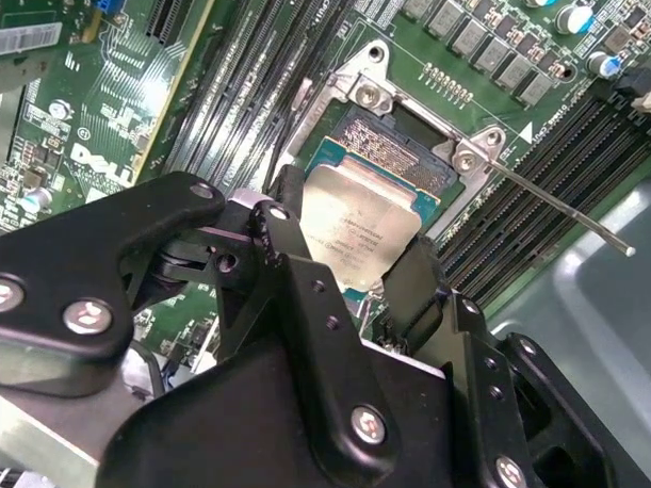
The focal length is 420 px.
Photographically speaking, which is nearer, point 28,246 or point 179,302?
point 28,246

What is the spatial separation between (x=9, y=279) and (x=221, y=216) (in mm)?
55

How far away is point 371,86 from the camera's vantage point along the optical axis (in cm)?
15.1

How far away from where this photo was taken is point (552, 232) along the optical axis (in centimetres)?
18.2

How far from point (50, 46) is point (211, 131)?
0.06m

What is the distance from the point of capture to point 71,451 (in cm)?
5.3

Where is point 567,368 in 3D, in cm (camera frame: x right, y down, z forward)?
(9.4, 4.8, 16.2)

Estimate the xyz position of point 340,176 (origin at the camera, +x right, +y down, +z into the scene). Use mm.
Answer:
(5, -22, 135)

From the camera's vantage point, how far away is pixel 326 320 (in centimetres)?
7.8

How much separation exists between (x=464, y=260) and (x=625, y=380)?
0.246 feet

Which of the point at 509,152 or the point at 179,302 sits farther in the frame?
the point at 179,302

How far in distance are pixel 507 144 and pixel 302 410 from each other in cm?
14.2

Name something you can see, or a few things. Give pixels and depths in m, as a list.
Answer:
- open dark metal-framed socket (396, 150): 0.166 m

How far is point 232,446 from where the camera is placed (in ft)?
0.19

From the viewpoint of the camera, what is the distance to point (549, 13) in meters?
0.14

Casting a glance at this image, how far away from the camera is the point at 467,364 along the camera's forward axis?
0.09 meters

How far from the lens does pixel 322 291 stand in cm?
8.6
